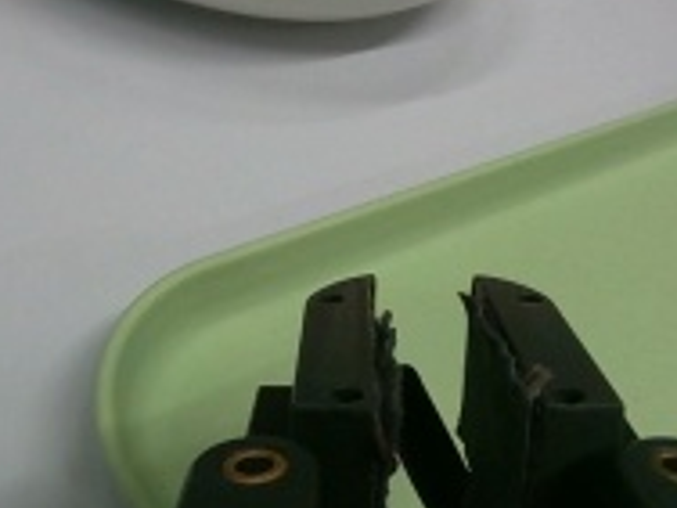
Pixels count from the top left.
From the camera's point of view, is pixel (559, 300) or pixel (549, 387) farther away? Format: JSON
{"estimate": "pixel (559, 300)"}
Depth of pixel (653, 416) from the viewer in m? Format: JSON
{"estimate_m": 0.164}
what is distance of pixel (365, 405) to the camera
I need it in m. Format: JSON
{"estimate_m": 0.077}
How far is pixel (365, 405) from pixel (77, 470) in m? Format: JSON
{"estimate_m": 0.076}
